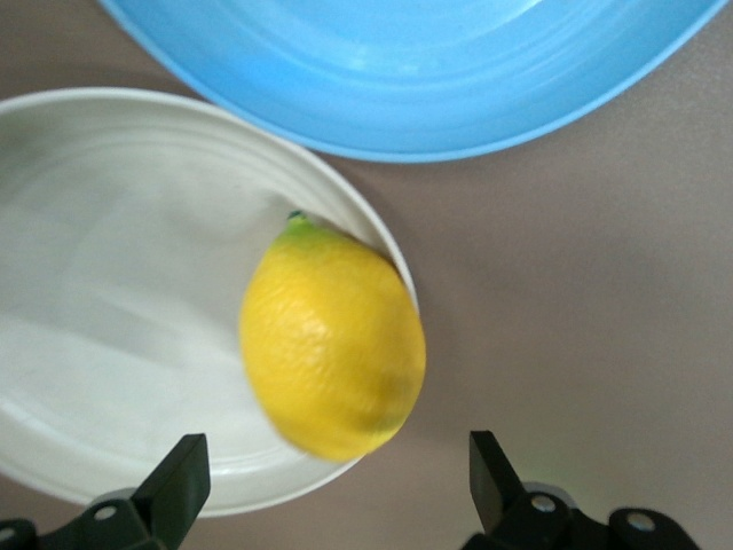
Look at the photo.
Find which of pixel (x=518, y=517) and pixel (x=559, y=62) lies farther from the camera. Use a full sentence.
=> Comparing pixel (x=559, y=62) and pixel (x=518, y=517), the more distant object is pixel (x=559, y=62).
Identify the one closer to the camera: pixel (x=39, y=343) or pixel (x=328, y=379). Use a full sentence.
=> In the comparison between pixel (x=39, y=343) and pixel (x=328, y=379), the closer to the camera is pixel (x=328, y=379).
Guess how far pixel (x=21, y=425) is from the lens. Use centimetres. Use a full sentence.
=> The camera sees pixel (x=21, y=425) at a depth of 21.9 centimeters.
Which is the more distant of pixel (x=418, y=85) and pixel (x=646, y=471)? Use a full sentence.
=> Between pixel (x=418, y=85) and pixel (x=646, y=471), the object deeper in the scene is pixel (x=646, y=471).
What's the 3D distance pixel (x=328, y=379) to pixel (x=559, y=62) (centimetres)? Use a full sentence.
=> distance from pixel (x=328, y=379) to pixel (x=559, y=62) is roughly 12.6 centimeters
